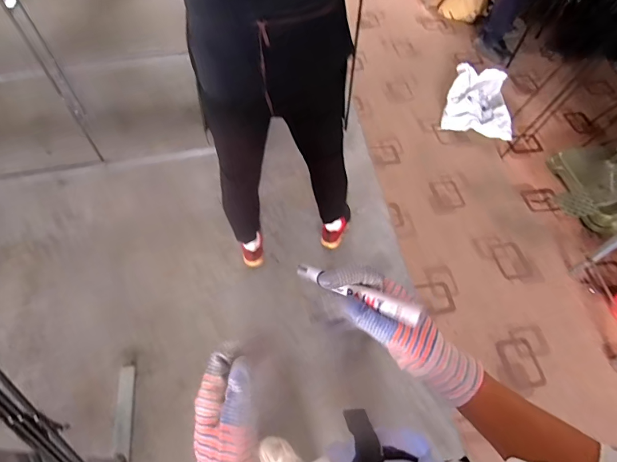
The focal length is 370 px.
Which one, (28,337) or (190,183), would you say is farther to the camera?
(190,183)

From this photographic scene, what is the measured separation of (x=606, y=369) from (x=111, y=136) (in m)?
2.402

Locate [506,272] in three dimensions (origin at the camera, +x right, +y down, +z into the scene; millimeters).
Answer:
(852, 178, 1601)

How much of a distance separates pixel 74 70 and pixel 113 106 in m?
0.217

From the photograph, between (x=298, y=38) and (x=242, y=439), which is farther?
(x=298, y=38)

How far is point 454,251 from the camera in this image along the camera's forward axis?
1.634m

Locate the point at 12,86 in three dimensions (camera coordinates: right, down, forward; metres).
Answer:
(-1.647, -0.807, 2.071)

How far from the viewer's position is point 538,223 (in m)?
1.713

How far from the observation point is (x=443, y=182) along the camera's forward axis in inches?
73.65

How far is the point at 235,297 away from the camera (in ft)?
4.899

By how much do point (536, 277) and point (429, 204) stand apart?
0.544 meters

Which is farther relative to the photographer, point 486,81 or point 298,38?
point 486,81

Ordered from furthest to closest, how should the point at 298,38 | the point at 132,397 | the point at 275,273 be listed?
the point at 275,273
the point at 132,397
the point at 298,38

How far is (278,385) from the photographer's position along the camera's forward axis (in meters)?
1.304

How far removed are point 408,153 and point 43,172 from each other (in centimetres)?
175.3

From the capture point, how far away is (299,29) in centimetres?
90.3

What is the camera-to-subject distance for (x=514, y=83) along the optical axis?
2.326 m

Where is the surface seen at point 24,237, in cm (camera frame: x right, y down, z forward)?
(-119.3, 2.8, 156.6)

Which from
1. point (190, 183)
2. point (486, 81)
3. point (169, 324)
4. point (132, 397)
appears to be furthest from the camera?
point (486, 81)

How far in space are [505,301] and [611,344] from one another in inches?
16.09

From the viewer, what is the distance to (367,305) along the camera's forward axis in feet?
1.093

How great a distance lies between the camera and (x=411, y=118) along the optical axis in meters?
2.166

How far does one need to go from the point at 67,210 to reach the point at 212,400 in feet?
5.520
